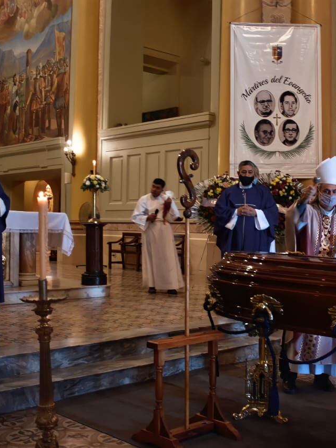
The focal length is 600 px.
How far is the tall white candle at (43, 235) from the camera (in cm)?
226.0
